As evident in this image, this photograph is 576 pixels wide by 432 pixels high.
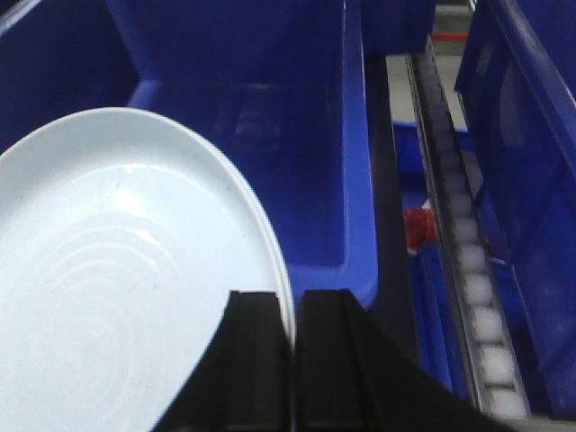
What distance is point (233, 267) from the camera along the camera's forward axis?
151mm

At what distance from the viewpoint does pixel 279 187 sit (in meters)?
0.52

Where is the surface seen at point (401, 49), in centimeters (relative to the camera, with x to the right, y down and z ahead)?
(17.5, -23.1, 68.0)

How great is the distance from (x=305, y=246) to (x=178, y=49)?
14.49 inches

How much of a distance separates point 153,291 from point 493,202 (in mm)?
434

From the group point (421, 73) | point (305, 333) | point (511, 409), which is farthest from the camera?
point (421, 73)

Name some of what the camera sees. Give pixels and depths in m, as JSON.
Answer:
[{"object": "roller track", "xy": [468, 261], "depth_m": 0.461}]

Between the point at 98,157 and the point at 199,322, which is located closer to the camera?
the point at 199,322

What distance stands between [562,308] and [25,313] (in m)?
0.35

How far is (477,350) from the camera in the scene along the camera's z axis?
0.40 meters

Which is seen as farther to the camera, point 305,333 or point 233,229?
point 233,229

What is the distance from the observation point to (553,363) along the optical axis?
1.121 ft

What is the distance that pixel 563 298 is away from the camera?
0.34 metres

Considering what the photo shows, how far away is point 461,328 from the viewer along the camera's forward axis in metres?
0.42

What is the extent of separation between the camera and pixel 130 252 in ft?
0.54

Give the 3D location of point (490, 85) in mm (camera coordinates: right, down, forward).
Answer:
(233, -132, 513)

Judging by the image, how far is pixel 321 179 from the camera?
1.741ft

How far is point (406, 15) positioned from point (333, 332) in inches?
25.25
